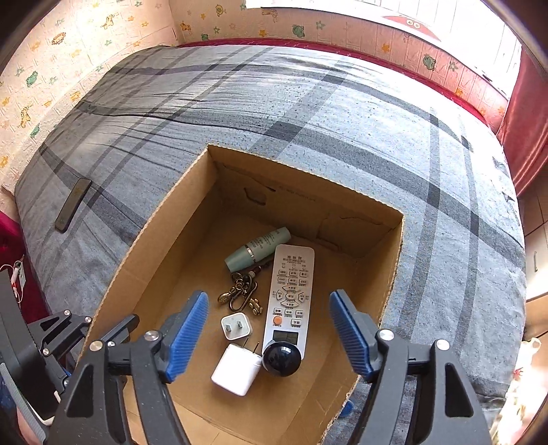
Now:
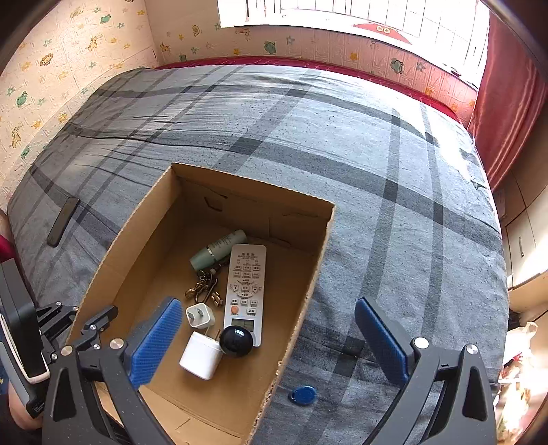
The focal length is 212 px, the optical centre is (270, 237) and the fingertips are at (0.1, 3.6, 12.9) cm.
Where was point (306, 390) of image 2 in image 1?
[347, 405]
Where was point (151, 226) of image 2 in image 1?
[183, 218]
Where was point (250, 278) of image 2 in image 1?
[296, 286]
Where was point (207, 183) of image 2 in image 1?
[254, 172]
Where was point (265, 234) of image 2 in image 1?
[312, 234]
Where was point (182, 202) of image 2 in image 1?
[215, 190]
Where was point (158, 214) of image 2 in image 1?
[191, 204]
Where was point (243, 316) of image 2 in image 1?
[286, 327]
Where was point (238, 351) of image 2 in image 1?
[283, 369]
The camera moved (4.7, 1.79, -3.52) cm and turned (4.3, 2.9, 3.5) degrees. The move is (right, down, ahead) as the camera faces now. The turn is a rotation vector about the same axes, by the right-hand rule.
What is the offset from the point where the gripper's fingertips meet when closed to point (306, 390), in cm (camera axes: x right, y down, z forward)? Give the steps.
Match in image 1: (347, 405)
Lens distortion: too large to triangulate
Depth ≈ 20.6 cm
Right of the camera ≈ 4.4 cm
Down from the camera ≈ 18.8 cm
Offset = (right, down, depth) - fingertips = (4.4, 18.8, 20.6) - (0.1, 3.6, 12.9) = (4.3, 15.2, 7.7) cm
Between the fingers? no
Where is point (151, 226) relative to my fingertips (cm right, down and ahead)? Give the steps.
Match in image 1: (183, 218)
Lens distortion: too large to triangulate
Depth ≈ 23.7 cm
Right of the camera ≈ -15.0 cm
Down from the camera ≈ -1.4 cm
Offset = (right, down, depth) - fingertips = (-15.0, -1.4, 23.7) - (0.1, 3.6, 12.9) = (-15.1, -5.0, 10.8) cm
Between the fingers? no
